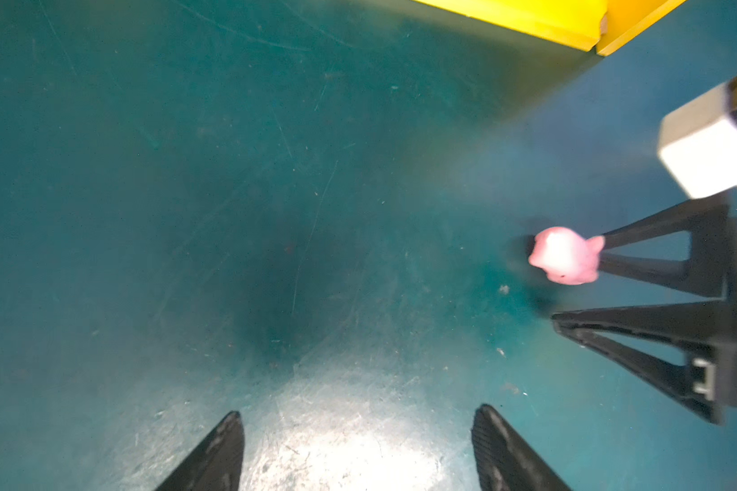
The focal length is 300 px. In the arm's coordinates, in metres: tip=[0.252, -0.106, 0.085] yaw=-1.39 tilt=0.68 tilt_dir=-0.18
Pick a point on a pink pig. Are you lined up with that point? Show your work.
Pink pig: at (564, 254)
Spot straight below the gripper: (313, 371)
Gap right in the image ≈ 0.159 m
Gap up in the image ≈ 0.063 m
Image right, in the arm's axes = (cos(yaw), sin(yaw)) = (cos(-1.39), sin(-1.39)) = (0.180, -0.984)
Image up, in the arm's axes = (-sin(yaw), cos(yaw)) = (0.984, 0.180)
Move = gap right × image right + gap up × image up = 0.159 × (0.180, -0.984) + 0.063 × (0.984, 0.180) = (0.091, -0.145) m
Target = tip + move = (0.252, -0.106) + (0.091, -0.145) = (0.343, -0.251) m
Distance to move = √(0.091² + (-0.145)²) = 0.171 m
Lined up (within 0.02 m)? 0.171 ≥ 0.02, so no
